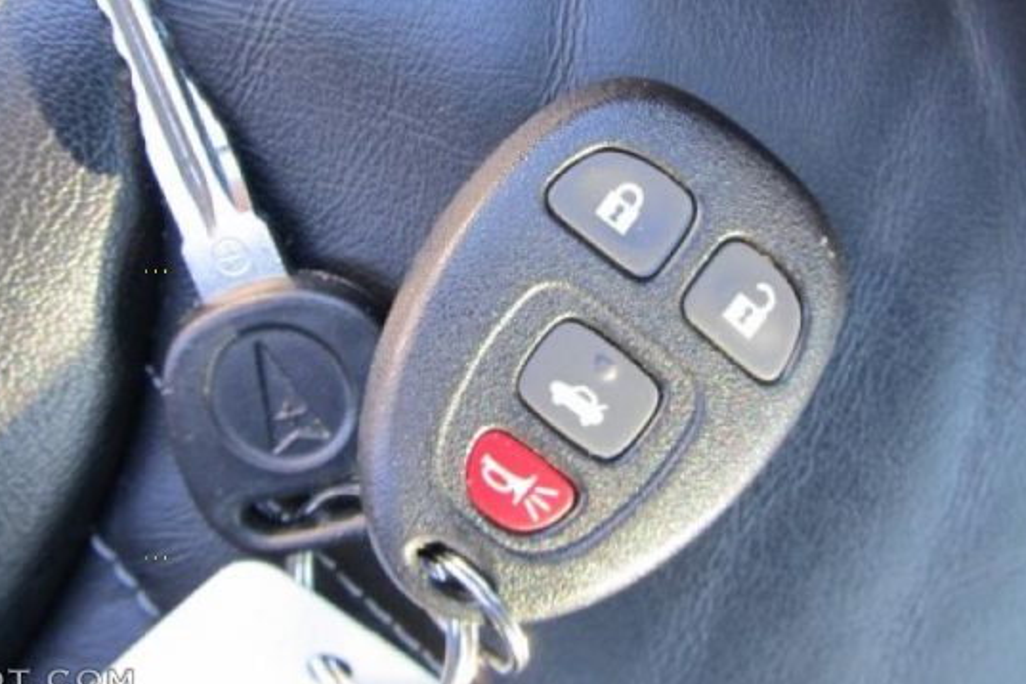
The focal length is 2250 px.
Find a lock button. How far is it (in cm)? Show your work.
Position in the image: (623, 209)
Edge pixels: (560, 174), (681, 241)
Span in the image = sqrt((681 - 560)^2 + (241 - 174)^2) = 138 px
Physical span ≈ 1.5 cm
Depth = focal length * physical span / span in the image = 2250 * 1.5 / 138 = 24.5 cm
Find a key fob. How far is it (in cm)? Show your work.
Position in the image: (593, 352)
Edge pixels: (417, 600), (749, 138)
Span in the image = sqrt((749 - 417)^2 + (600 - 138)^2) = 569 px
Physical span ≈ 6.1 cm
Depth = focal length * physical span / span in the image = 2250 * 6.1 / 569 = 24.1 cm
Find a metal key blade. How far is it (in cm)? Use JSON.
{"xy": [174, 117], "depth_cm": 24.1}
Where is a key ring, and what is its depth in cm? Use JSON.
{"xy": [453, 641], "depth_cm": 24.3}
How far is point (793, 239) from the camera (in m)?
0.245
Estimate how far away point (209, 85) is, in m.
0.249
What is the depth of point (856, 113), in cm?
26.9
